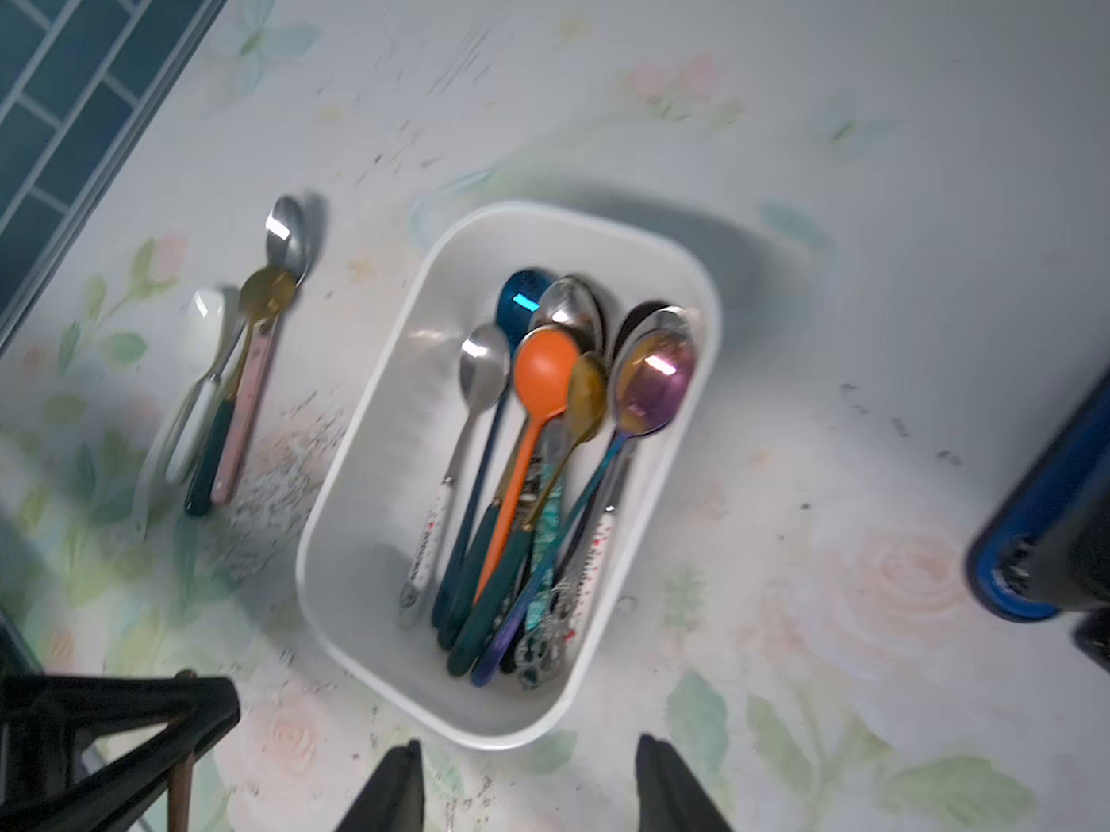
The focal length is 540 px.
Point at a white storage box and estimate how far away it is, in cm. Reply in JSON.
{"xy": [393, 454], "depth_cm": 33.9}
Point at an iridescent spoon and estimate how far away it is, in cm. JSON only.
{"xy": [658, 366], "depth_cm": 28.2}
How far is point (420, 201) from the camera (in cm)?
39.7
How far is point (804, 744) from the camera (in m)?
0.27
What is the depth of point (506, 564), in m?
0.30
